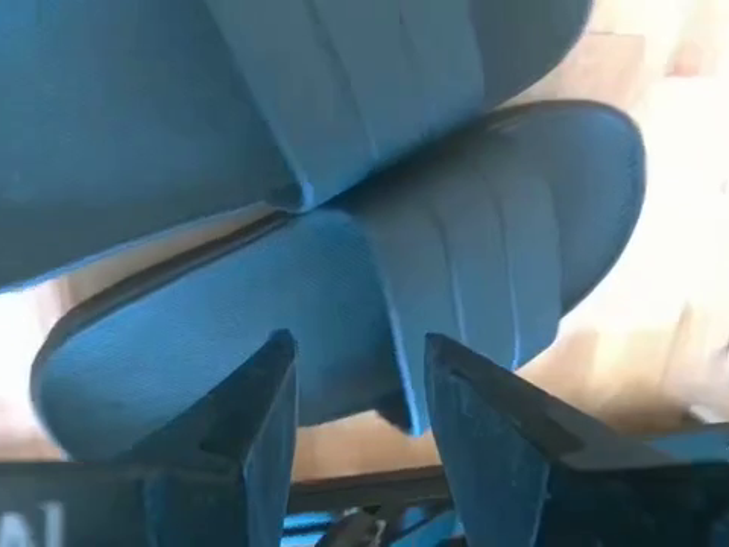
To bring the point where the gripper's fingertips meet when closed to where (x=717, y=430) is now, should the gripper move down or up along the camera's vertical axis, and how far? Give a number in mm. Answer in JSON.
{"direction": "down", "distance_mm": 60}

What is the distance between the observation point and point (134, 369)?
0.572 feet

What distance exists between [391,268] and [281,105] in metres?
0.06

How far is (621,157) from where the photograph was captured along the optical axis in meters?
0.20

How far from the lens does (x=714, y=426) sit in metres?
0.26

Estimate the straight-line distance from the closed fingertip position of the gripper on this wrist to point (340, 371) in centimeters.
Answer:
8.9

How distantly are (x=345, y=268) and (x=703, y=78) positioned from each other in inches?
6.72

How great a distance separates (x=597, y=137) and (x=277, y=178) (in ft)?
0.39

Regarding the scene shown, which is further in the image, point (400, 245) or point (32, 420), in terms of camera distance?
point (32, 420)

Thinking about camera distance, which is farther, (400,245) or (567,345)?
(567,345)

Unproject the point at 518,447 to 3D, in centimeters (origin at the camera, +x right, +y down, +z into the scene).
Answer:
(2.2, 2.5, 7.2)

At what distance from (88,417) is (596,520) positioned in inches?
7.03

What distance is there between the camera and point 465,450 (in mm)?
89

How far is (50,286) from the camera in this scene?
0.603 ft

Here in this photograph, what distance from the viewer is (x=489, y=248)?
16.1 cm

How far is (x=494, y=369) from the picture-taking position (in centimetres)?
8.6

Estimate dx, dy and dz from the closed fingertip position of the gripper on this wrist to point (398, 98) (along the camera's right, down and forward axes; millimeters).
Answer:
(8, -65, 26)

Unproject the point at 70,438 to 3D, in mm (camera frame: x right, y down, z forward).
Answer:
(-112, 63, 179)

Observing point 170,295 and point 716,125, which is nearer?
point 170,295

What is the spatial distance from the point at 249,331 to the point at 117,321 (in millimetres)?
46

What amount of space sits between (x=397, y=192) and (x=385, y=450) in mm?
153

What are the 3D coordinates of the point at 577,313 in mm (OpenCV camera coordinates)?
(102, 19, 247)

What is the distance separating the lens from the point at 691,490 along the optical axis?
46mm

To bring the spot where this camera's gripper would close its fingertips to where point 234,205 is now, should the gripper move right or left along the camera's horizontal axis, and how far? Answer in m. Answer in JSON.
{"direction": "left", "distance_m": 0.045}

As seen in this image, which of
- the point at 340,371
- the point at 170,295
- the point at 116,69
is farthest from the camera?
the point at 340,371

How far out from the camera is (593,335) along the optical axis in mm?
255

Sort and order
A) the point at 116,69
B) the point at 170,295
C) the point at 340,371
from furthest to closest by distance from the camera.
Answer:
the point at 340,371 → the point at 170,295 → the point at 116,69
